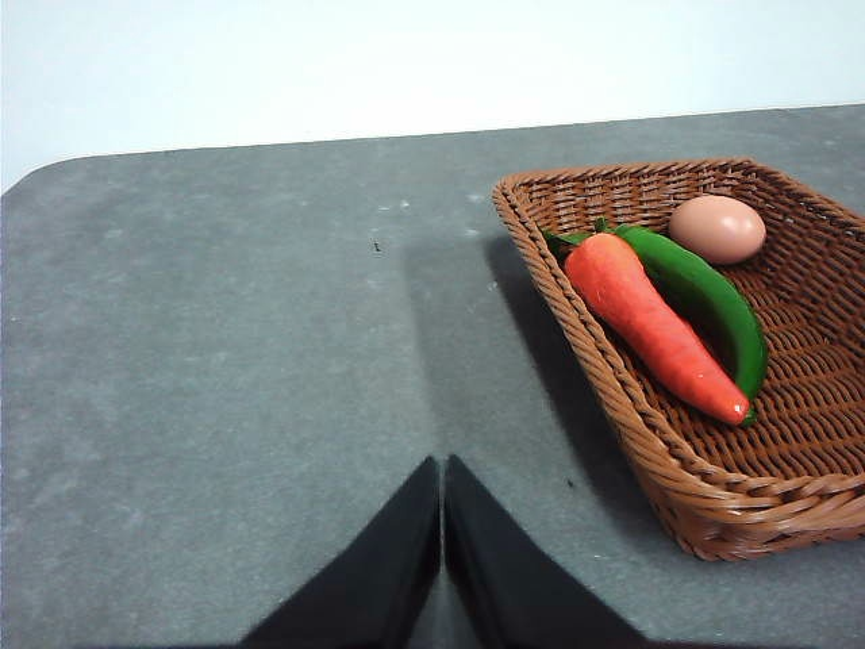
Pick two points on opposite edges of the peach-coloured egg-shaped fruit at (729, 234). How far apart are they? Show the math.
Actual span ~ 5.6 cm
Edges: (681, 204), (757, 251)
Span in the image = sqrt((757 - 681)**2 + (251 - 204)**2) = 89 px
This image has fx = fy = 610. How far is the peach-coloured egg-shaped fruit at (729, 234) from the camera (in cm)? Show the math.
Distance from the camera = focal length * actual span / span in the image = 610 * 5.6 / 89 = 38.4 cm
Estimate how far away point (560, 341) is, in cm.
36.7
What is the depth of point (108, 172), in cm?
64.6
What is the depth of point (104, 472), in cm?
29.1
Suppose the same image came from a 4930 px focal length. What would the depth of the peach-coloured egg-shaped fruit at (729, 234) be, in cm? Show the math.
Distance from the camera = focal length * actual span / span in the image = 4930 * 5.6 / 89 = 310.2 cm
